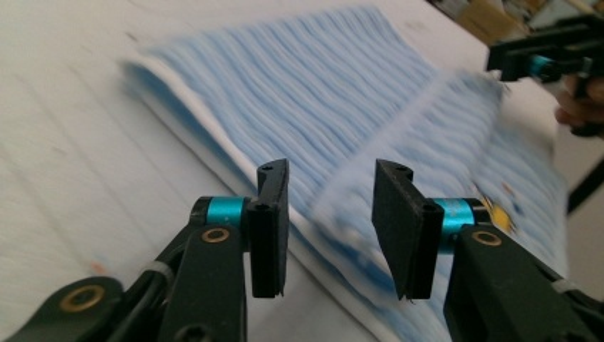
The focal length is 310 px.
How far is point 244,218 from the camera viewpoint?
78mm

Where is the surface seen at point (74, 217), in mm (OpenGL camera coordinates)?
(-79, -16, -107)

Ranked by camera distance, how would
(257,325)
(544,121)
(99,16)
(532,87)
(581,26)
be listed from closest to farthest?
(257,325)
(99,16)
(581,26)
(544,121)
(532,87)

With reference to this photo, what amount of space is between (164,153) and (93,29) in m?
0.092

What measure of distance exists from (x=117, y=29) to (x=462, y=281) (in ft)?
0.672

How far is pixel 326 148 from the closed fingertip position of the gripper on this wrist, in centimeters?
6.4

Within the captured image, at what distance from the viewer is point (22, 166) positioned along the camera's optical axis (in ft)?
0.360

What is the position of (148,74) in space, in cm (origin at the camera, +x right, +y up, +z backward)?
(-7.7, 4.8, -15.4)

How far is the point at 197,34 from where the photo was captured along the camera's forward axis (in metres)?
0.191

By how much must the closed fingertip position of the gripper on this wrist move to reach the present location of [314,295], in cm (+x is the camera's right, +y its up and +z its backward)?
(-0.5, -4.2, -1.0)

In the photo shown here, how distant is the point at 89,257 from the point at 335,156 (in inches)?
4.72

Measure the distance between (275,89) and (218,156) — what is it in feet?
0.221

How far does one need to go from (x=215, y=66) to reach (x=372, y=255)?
134 millimetres

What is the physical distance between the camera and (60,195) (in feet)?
0.357

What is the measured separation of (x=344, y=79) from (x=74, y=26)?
0.166 m

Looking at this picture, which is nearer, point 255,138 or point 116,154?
point 116,154

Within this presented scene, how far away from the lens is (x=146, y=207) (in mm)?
118

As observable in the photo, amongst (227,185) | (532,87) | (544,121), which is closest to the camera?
(227,185)

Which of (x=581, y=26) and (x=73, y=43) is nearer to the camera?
(x=73, y=43)

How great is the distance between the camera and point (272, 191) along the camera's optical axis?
0.080m

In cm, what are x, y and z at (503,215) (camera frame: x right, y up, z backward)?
(13.4, -3.0, -20.5)

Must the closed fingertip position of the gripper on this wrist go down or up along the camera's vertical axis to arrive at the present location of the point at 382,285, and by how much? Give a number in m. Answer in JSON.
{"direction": "down", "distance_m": 0.036}

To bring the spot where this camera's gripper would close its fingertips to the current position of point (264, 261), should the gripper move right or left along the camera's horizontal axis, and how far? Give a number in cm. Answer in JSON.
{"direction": "left", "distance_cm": 1.9}

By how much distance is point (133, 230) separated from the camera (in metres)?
0.112

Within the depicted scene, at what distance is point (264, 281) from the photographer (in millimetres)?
75

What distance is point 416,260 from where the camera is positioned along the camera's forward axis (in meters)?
0.072
